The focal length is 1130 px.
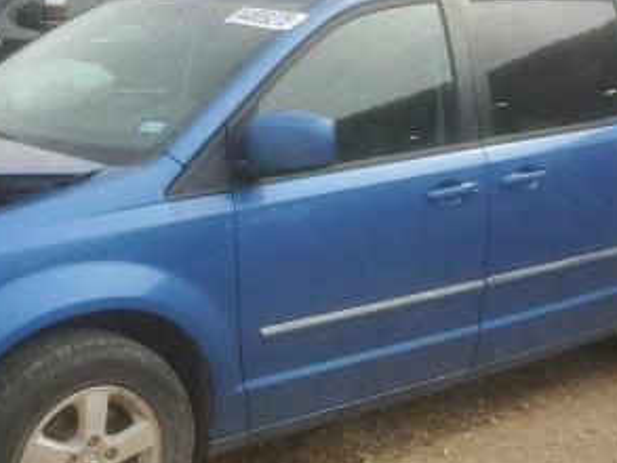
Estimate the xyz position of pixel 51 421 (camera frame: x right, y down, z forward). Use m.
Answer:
(-0.72, 0.53, 3.11)

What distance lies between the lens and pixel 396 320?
3.88 meters

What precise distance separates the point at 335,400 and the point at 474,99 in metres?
1.21

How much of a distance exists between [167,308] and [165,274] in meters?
0.10

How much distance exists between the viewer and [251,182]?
346 centimetres

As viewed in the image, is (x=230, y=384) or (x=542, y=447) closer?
(x=230, y=384)

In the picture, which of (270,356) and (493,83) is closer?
(270,356)

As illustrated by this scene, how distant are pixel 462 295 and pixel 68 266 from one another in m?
1.58

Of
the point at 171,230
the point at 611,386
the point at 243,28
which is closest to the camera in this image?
the point at 171,230

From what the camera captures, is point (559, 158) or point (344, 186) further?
point (559, 158)

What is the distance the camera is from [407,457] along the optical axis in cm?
416

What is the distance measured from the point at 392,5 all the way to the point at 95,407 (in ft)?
5.88

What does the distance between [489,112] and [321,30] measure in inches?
30.4

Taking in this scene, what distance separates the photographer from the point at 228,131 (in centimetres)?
346

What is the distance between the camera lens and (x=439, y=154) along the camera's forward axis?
3981 mm

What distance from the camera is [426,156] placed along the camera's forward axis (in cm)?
394

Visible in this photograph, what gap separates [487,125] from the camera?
415cm

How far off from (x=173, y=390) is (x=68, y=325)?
1.27 feet

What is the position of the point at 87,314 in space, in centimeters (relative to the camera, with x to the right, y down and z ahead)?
(-61, 23, 310)

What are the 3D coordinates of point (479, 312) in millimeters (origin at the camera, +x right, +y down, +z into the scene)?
(621, 297, 4162)

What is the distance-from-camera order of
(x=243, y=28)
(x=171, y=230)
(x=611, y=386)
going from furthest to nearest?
(x=611, y=386) > (x=243, y=28) > (x=171, y=230)

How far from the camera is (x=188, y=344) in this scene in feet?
11.1

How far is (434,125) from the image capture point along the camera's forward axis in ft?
13.1
